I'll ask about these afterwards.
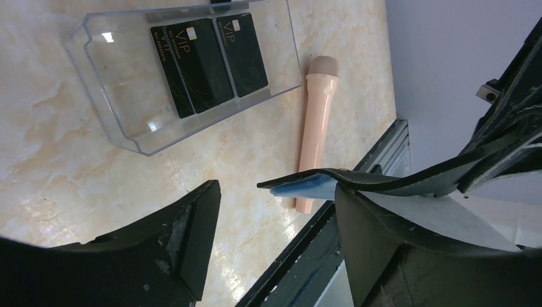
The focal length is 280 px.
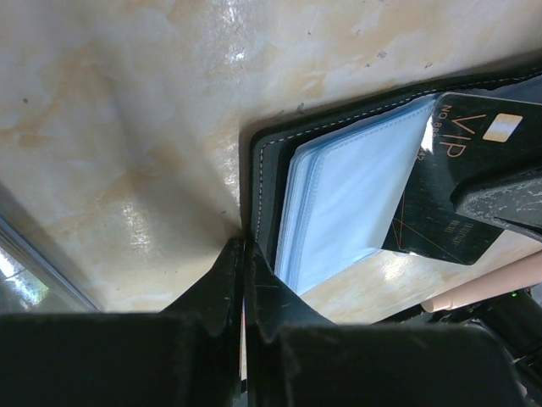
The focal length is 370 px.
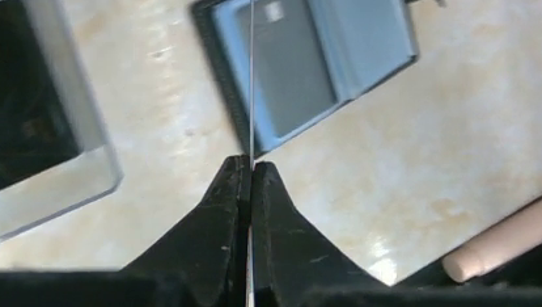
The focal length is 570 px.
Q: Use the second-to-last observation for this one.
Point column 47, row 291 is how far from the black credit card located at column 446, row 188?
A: I get 15.7 cm.
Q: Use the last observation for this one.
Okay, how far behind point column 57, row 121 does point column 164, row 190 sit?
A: It's 5.1 cm farther away.
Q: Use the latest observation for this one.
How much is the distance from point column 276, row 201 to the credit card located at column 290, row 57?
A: Roughly 24.7 cm.
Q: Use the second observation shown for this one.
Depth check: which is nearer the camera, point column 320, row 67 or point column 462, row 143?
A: The nearer one is point column 320, row 67.
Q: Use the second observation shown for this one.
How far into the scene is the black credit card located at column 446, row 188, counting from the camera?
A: Somewhere near 15.8 cm.
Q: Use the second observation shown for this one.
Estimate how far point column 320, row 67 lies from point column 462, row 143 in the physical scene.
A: Around 7.2 cm, point to point.
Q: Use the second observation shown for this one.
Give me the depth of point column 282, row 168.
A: Roughly 11.8 cm from the viewpoint.
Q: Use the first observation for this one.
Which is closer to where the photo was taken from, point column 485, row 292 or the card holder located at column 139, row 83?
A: Point column 485, row 292 is closer to the camera.
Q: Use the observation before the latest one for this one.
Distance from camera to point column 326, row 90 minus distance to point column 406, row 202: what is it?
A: My estimate is -5.6 cm.
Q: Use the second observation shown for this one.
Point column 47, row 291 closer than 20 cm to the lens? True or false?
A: True.
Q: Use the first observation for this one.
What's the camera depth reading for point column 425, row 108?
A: It's about 73.3 cm away.
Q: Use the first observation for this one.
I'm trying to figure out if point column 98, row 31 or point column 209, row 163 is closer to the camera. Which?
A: Closer: point column 98, row 31
